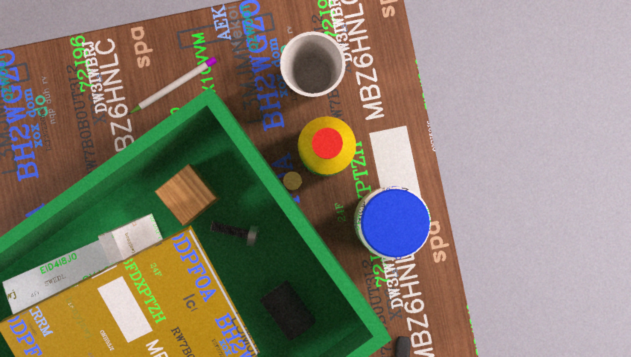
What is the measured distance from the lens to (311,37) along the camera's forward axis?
961 millimetres

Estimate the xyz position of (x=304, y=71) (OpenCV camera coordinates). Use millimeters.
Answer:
(-12, -117, 1037)

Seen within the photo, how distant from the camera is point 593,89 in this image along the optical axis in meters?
1.891

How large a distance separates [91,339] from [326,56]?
378 mm

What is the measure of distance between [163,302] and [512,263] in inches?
43.60

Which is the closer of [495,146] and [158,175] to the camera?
[158,175]

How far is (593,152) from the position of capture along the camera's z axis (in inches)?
74.33

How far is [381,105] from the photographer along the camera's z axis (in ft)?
3.413

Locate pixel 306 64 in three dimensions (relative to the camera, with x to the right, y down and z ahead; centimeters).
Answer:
(-1.0, -12.4, 103.7)

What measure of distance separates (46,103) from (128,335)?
0.285m

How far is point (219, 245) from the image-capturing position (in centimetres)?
103.4

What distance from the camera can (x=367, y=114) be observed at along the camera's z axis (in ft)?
3.412

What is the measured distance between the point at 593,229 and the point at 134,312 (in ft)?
3.967

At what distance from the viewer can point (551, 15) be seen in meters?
1.895

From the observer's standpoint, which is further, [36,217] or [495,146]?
[495,146]

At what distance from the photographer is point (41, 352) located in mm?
926

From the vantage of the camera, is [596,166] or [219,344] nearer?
[219,344]
